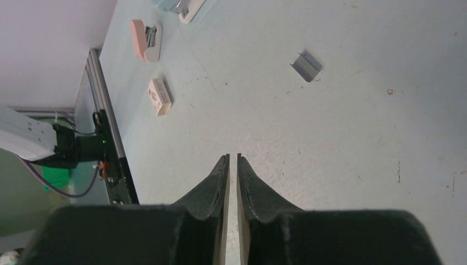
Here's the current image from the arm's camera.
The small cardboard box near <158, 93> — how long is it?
About 0.059m.
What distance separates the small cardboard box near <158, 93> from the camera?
About 0.374m.
